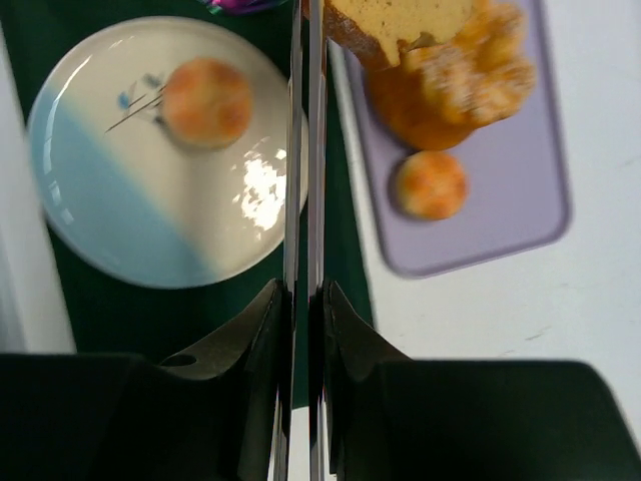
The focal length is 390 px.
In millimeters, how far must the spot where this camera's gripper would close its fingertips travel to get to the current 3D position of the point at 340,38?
122

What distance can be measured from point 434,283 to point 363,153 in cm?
14.6

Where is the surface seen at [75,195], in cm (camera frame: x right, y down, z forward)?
(-18.5, -3.8, 29.3)

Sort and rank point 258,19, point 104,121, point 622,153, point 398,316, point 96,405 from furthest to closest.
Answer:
point 622,153 → point 398,316 → point 258,19 → point 104,121 → point 96,405

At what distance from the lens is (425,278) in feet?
1.274

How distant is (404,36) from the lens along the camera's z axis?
18.6 cm

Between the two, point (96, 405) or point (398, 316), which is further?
point (398, 316)

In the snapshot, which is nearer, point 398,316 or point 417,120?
point 417,120

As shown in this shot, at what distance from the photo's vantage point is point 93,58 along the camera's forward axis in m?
0.292

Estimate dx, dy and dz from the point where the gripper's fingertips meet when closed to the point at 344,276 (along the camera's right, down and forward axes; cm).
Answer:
(2.7, 1.0, 20.0)

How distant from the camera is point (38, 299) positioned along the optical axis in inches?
11.91

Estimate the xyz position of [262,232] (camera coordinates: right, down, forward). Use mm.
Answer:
(-48, -11, 328)

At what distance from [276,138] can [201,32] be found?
0.100 metres

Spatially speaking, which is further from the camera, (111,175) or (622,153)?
(622,153)

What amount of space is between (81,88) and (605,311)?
1.880ft

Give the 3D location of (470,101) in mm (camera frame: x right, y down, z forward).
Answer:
(108, -105, 281)

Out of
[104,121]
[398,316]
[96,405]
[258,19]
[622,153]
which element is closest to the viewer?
[96,405]

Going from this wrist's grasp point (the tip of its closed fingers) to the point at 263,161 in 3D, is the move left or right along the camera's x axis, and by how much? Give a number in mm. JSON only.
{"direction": "left", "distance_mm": 41}

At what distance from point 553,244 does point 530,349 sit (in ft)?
0.388

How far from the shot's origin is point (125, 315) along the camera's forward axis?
1.021ft

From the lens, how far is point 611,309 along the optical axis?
457 millimetres

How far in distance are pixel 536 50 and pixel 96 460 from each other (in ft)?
1.670

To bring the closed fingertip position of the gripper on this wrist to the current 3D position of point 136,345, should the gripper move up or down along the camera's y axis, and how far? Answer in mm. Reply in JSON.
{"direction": "down", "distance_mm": 63}

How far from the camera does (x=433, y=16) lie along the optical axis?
19.1 centimetres

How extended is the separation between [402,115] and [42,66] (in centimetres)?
28.2

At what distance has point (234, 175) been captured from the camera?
1.060ft

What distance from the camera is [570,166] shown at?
0.431 m
